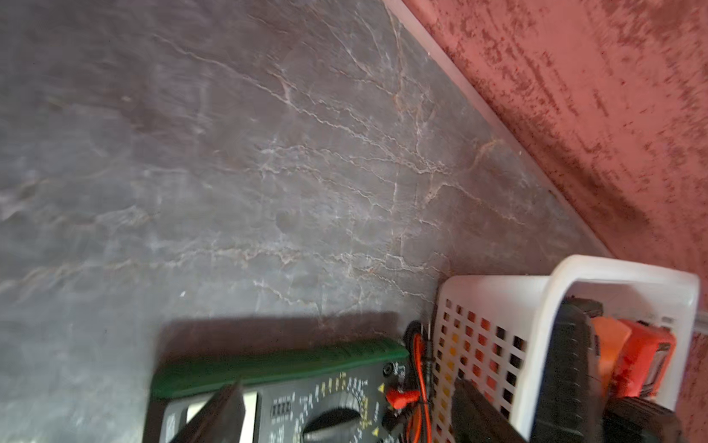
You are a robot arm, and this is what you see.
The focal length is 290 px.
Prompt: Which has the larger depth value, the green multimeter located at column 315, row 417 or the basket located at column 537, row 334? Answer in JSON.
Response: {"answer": "green multimeter"}

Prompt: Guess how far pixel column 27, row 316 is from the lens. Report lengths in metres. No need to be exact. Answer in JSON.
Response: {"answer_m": 0.12}

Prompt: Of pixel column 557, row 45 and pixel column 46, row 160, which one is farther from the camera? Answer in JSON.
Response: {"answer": "pixel column 557, row 45"}

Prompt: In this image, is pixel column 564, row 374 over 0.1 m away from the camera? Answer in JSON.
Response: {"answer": true}

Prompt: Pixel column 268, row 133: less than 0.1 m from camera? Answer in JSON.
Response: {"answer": false}

